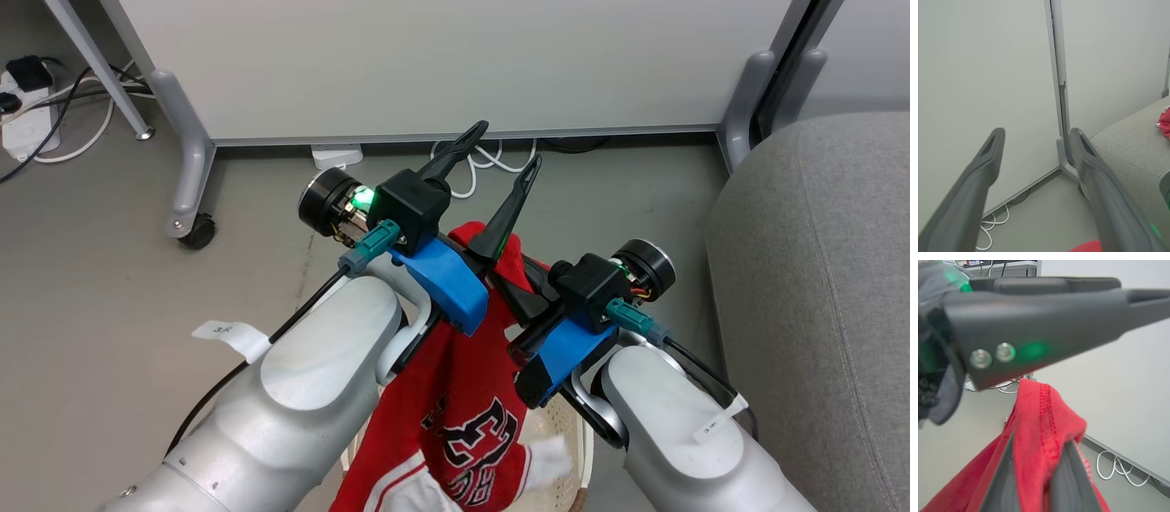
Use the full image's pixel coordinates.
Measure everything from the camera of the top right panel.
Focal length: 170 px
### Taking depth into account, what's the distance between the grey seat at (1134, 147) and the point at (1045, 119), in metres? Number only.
0.381

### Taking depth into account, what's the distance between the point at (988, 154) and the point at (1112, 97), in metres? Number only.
1.050

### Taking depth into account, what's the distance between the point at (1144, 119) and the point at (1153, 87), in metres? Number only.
0.811

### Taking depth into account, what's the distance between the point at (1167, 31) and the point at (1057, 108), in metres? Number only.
1.053

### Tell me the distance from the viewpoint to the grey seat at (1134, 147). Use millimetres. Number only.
509

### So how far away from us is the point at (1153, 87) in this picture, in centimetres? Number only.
127.0

